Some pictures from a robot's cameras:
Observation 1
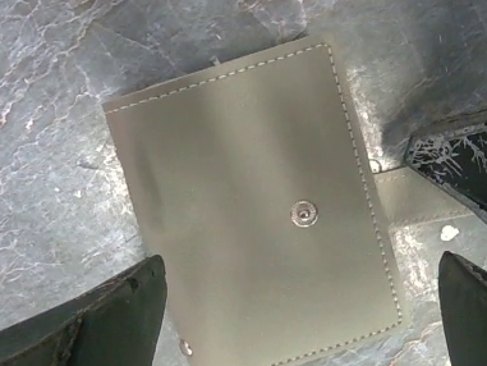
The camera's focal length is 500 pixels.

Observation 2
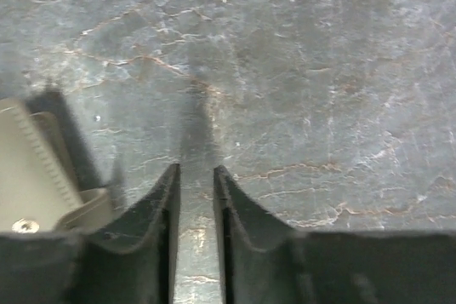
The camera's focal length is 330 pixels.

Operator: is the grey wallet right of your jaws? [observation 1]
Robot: no
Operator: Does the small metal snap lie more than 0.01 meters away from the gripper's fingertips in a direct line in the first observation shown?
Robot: yes
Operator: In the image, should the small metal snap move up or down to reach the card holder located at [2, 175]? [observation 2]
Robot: up
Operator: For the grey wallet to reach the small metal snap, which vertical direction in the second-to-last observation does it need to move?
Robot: down
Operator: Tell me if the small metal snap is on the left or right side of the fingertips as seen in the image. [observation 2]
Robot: left
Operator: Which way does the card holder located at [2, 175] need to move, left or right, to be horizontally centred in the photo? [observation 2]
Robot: right
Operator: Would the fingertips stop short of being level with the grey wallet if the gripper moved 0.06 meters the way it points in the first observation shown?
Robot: no
